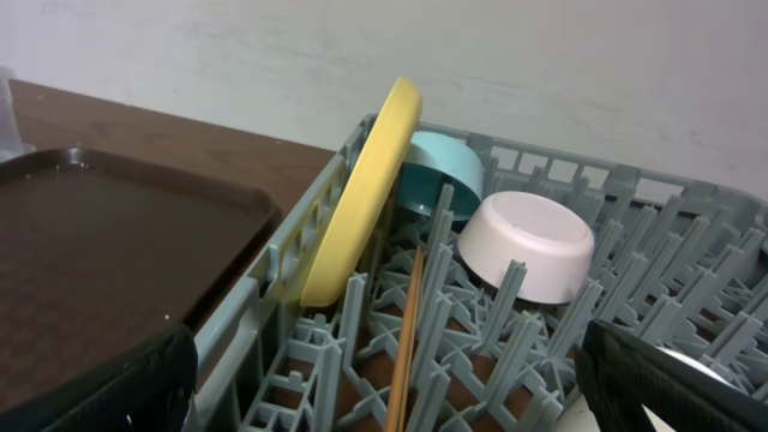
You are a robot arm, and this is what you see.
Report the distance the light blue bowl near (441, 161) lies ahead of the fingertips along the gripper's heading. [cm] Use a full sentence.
The approach depth from the fingertips to the light blue bowl near (441, 161) is about 27.2 centimetres.
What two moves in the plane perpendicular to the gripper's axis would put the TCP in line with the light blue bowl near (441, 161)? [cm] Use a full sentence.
Aligning the claw with the light blue bowl near (441, 161) in the gripper's frame takes 5.3 centimetres to the right and 3.3 centimetres down.
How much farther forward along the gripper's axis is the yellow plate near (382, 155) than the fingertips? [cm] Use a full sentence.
The forward offset of the yellow plate near (382, 155) from the gripper's fingertips along the gripper's pointing direction is 15.6 centimetres.
